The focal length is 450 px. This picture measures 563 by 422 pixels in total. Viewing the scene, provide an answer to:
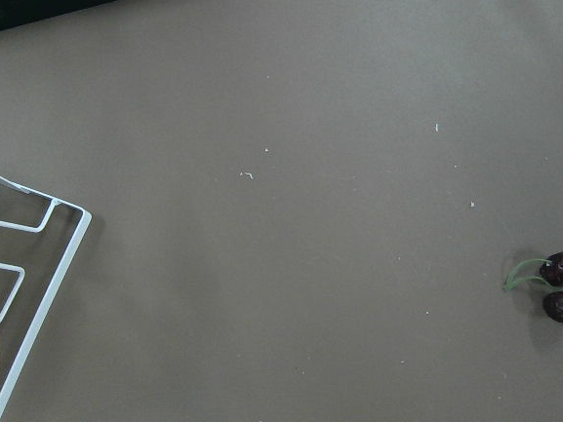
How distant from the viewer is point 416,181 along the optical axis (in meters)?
0.376

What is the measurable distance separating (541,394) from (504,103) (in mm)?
238

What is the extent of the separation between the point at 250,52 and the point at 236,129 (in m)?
0.074

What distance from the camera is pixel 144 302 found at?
1.122 ft

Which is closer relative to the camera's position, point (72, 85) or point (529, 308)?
point (529, 308)

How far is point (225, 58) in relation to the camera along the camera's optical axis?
393 millimetres

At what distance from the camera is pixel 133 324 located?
1.109 ft

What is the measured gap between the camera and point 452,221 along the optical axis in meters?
0.370

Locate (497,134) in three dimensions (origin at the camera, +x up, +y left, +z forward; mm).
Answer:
(65, -184, 390)

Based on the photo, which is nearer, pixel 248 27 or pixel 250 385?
pixel 250 385

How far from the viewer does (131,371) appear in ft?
1.083

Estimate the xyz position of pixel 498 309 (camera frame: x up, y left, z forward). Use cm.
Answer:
(-7.7, -16.8, 35.5)

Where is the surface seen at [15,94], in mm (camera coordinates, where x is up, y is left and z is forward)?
(98, 223, 376)

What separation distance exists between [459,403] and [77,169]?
345 millimetres

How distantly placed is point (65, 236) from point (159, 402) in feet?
0.474

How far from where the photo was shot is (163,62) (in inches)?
15.34

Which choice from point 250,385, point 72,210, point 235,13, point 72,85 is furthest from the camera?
point 235,13

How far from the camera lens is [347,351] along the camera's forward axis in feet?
1.121

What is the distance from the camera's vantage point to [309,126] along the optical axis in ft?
1.256

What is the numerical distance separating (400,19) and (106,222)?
31.1 centimetres

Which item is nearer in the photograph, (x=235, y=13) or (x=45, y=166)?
(x=45, y=166)

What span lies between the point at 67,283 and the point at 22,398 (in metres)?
0.085

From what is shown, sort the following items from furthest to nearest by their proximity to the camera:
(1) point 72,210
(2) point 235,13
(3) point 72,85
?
(2) point 235,13, (3) point 72,85, (1) point 72,210
